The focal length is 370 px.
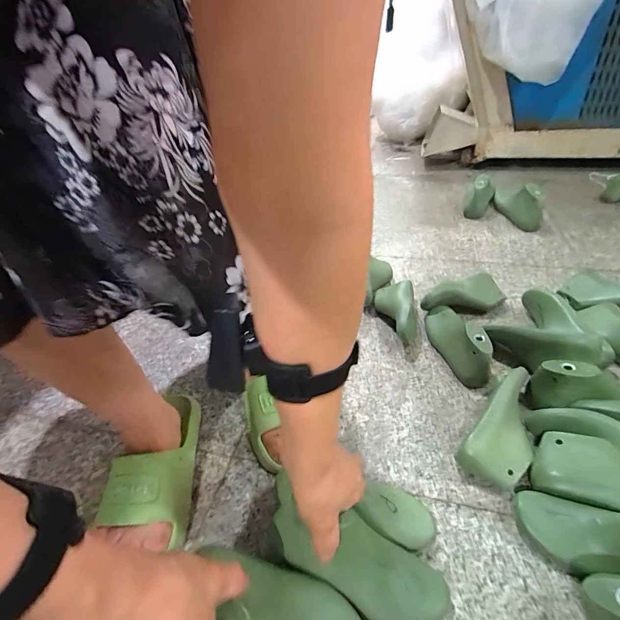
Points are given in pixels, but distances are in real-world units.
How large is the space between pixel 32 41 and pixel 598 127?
1484 mm

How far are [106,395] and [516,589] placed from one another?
47.8 centimetres

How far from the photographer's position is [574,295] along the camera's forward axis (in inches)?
27.53

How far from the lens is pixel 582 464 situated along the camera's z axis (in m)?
0.43

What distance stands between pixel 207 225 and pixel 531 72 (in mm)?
1115

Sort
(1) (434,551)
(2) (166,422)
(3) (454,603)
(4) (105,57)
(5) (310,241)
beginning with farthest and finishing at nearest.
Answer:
(2) (166,422)
(1) (434,551)
(3) (454,603)
(4) (105,57)
(5) (310,241)

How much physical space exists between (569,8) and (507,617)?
122.1 centimetres

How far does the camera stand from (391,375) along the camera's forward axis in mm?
619

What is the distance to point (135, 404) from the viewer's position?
425mm

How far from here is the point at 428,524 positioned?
426 millimetres

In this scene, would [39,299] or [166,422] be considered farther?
[166,422]

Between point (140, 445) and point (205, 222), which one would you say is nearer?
point (205, 222)

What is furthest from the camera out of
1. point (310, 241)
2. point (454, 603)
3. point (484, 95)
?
point (484, 95)

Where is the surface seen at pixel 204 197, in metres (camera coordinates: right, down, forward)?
(-0.081, -0.086, 0.284)

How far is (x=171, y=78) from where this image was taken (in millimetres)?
261

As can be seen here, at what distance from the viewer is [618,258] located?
2.833ft

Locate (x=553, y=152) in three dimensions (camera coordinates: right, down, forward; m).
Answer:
(0.801, -0.520, 1.213)

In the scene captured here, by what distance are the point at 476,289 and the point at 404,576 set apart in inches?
20.52

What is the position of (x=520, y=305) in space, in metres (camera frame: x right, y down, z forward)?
(0.417, -0.009, 0.731)

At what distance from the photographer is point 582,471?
1.400 feet

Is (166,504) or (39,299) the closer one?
(39,299)

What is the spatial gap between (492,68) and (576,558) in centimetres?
133.3

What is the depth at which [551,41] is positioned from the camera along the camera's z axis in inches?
36.46
